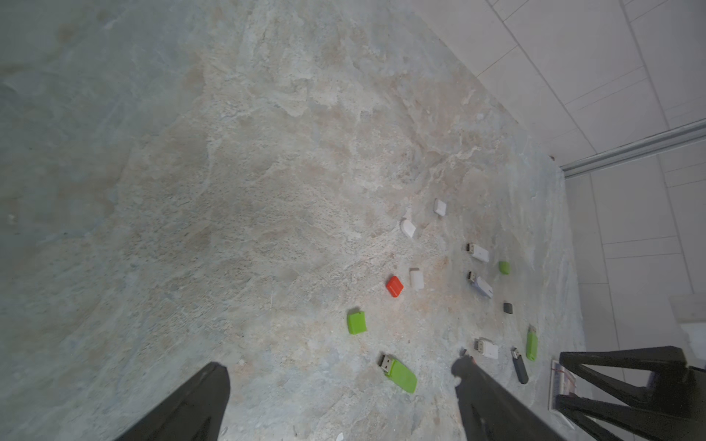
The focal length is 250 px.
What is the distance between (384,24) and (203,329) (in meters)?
0.408

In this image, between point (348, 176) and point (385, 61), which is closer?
point (348, 176)

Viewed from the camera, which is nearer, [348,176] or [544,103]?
[348,176]

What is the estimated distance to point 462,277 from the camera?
0.351 meters

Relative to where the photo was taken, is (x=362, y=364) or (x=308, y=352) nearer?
(x=308, y=352)

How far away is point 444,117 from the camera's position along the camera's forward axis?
39.4 centimetres

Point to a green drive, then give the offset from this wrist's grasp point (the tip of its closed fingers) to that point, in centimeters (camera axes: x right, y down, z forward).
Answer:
[399,372], offset (5.8, 8.5, 15.7)

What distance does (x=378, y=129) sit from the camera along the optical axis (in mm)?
303

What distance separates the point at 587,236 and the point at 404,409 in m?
0.747

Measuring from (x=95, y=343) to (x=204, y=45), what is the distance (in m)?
0.214

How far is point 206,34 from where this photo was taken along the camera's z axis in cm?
20.5

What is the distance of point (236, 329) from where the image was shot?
0.595 ft

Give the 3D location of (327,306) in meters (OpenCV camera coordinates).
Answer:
(-0.014, 0.065, 0.225)

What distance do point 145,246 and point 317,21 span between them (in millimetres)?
274

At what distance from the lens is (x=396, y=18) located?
0.364 meters

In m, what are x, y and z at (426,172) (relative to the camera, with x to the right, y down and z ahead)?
(0.117, -0.076, 0.343)

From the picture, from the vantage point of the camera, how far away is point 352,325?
232 mm

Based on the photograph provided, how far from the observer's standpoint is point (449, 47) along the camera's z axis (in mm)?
445
